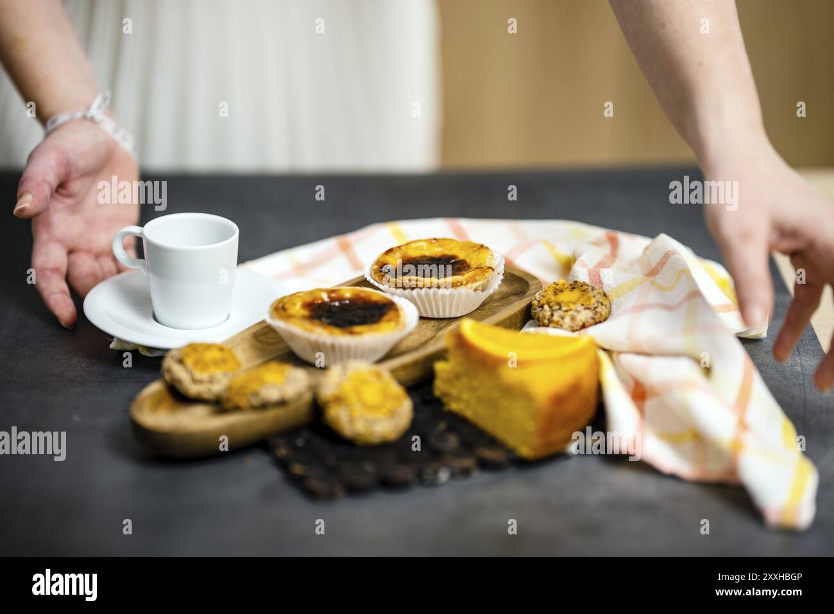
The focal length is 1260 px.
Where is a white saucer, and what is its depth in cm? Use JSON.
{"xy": [138, 313], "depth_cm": 79.0}
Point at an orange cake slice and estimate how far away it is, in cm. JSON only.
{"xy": [519, 385], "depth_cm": 66.7}
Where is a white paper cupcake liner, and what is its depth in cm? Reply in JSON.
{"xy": [344, 344], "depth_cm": 71.2}
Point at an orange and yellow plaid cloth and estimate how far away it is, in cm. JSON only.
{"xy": [637, 343], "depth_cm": 73.7}
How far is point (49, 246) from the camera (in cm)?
87.5
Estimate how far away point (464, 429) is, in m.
0.687
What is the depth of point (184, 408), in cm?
68.2
